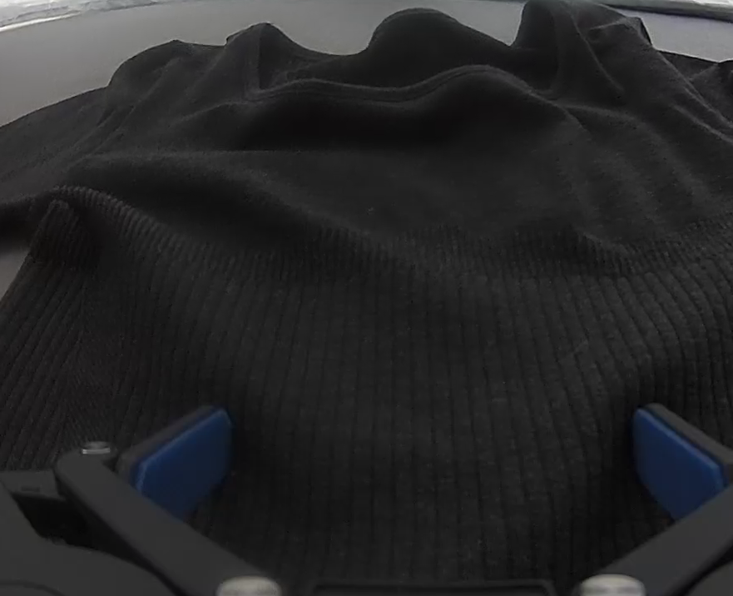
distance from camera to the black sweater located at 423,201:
221 mm.
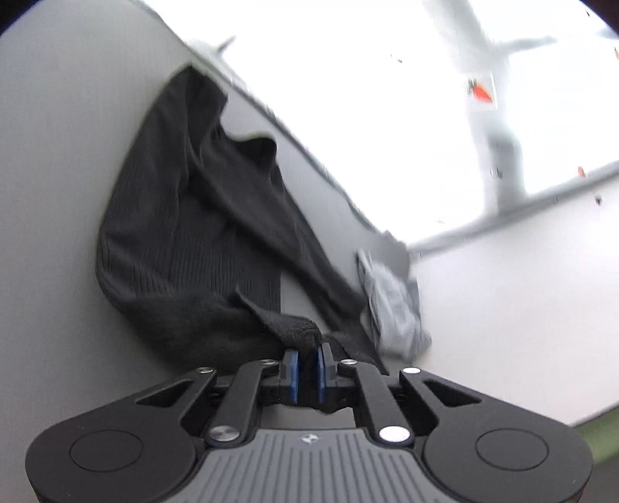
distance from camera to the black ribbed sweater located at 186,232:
282 mm.
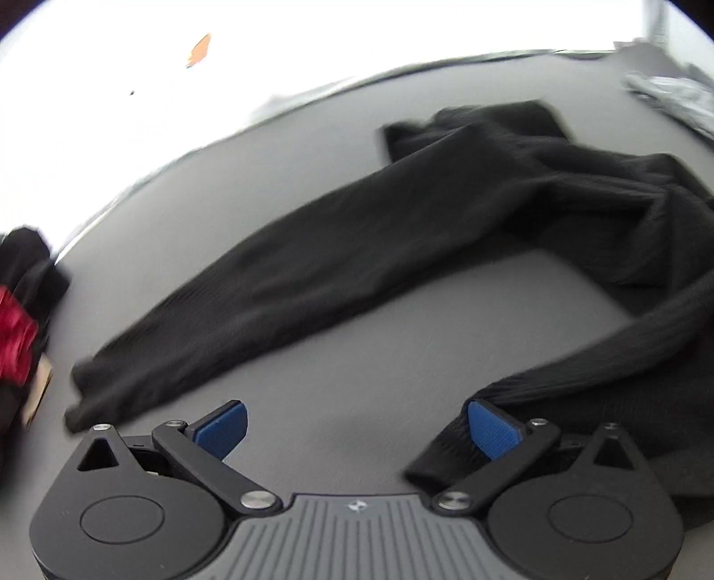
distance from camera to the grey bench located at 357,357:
192 mm.
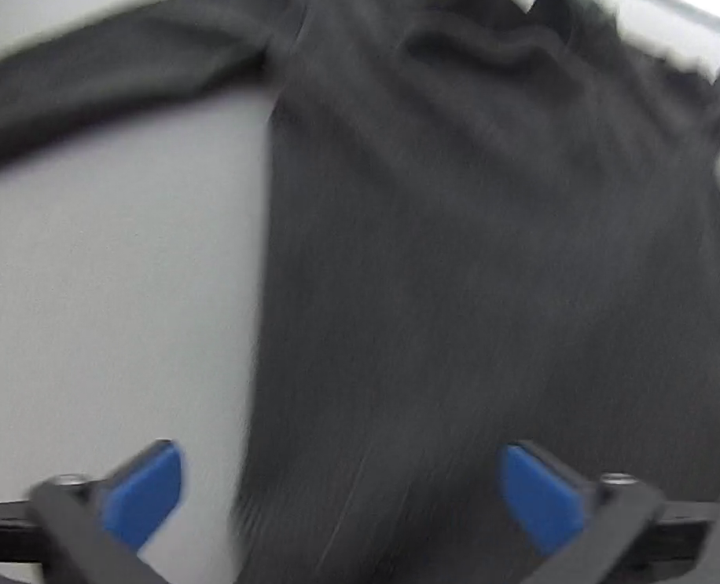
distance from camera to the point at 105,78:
295 mm.
